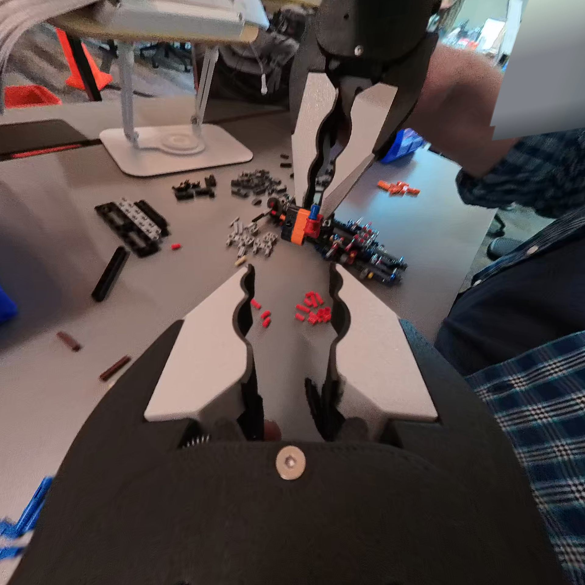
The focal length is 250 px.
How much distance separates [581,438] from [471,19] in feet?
20.19

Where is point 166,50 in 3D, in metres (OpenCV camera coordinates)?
(-1.749, -3.374, 3.416)

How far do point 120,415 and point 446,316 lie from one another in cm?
34.1

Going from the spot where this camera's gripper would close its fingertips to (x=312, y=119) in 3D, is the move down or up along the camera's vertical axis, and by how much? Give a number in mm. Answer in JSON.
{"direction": "up", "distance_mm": 111}

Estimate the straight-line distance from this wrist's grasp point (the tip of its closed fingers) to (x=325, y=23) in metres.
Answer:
0.17

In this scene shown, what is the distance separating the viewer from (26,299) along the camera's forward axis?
224 mm

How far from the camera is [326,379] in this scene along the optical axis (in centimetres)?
22.4

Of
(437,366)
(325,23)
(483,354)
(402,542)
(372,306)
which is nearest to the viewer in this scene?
(402,542)

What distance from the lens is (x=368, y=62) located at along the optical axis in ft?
0.53

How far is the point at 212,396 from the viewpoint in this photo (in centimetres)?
6.5

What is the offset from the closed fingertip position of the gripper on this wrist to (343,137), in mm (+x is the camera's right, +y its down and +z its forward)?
(46, -123, 68)

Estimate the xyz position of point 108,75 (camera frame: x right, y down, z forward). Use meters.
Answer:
(-1.812, -2.135, 2.414)

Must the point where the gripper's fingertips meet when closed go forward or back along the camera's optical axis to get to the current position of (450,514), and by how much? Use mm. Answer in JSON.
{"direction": "back", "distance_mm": 109}

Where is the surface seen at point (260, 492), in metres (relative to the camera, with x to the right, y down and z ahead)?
(-0.006, 0.037, 0.045)

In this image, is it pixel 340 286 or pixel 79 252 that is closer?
pixel 340 286

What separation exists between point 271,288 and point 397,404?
22.9 cm

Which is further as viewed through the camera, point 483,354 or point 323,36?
point 483,354

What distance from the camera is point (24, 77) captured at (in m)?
2.29

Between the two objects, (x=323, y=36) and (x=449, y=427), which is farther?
(x=323, y=36)

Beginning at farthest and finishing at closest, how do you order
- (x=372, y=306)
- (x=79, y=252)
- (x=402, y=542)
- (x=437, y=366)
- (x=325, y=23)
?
(x=79, y=252), (x=325, y=23), (x=372, y=306), (x=437, y=366), (x=402, y=542)

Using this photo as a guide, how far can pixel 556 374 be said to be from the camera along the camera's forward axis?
0.14m

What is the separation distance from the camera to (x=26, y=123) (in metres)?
0.41

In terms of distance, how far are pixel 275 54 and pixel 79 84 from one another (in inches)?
114.23

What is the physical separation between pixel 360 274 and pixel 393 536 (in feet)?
0.99

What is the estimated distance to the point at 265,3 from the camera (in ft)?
1.76

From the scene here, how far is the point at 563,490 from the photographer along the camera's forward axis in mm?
116

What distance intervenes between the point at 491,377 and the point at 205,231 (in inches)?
12.98
